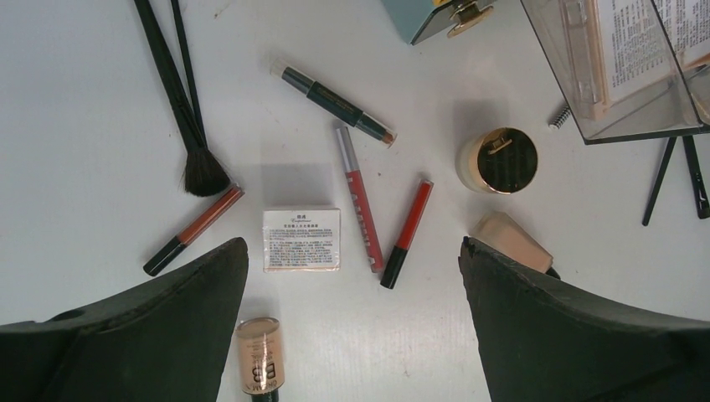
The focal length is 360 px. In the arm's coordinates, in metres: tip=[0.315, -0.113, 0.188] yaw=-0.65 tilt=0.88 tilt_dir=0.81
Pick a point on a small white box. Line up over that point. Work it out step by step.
Small white box: at (301, 230)
Where the gripper would land: (333, 224)
Error right in the picture: about -0.023 m
Error up in the picture: about -0.004 m
Picture right, in the arm's axes = (cos(yaw), sin(yaw)) = (cos(-0.65), sin(-0.65)) = (0.796, -0.605)
Picture up, in the arm's axes = (-sin(yaw), cos(yaw)) = (0.605, 0.796)
Move = error right * picture right + error up * picture up = -0.023 * (0.796, -0.605) + (-0.004) * (0.605, 0.796) = (-0.021, 0.011) m
Goal = tip + move = (0.315, -0.113) + (-0.021, 0.011) = (0.294, -0.102) m
Distance to move = sqrt((-0.021)^2 + 0.011^2) = 0.024 m
Lined up already (within 0.02 m)? 0.024 >= 0.02, so no
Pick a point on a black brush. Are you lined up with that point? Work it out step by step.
Black brush: at (208, 180)
Where the gripper would land: (333, 224)
Error right in the picture: about -0.101 m
Error up in the picture: about 0.035 m
Picture right, in the arm's axes = (cos(yaw), sin(yaw)) = (cos(-0.65), sin(-0.65)) = (0.796, -0.605)
Picture up, in the arm's axes = (-sin(yaw), cos(yaw)) = (0.605, 0.796)
Move = error right * picture right + error up * picture up = -0.101 * (0.796, -0.605) + 0.035 * (0.605, 0.796) = (-0.059, 0.089) m
Goal = tip + move = (0.315, -0.113) + (-0.059, 0.089) = (0.256, -0.024) m
Distance to move = sqrt((-0.059)^2 + 0.089^2) = 0.107 m
Lined up (within 0.02 m)? 0.107 >= 0.02, so no
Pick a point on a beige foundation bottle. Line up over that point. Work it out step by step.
Beige foundation bottle: at (257, 331)
Where the gripper would land: (333, 224)
Error right in the picture: about -0.061 m
Error up in the picture: about -0.089 m
Picture right, in the arm's axes = (cos(yaw), sin(yaw)) = (cos(-0.65), sin(-0.65)) = (0.796, -0.605)
Picture up, in the arm's axes = (-sin(yaw), cos(yaw)) = (0.605, 0.796)
Move = error right * picture right + error up * picture up = -0.061 * (0.796, -0.605) + (-0.089) * (0.605, 0.796) = (-0.102, -0.034) m
Goal = tip + move = (0.315, -0.113) + (-0.102, -0.034) = (0.213, -0.147) m
Distance to move = sqrt((-0.102)^2 + (-0.034)^2) = 0.108 m
Lined up already (within 0.02 m)? 0.108 >= 0.02, so no
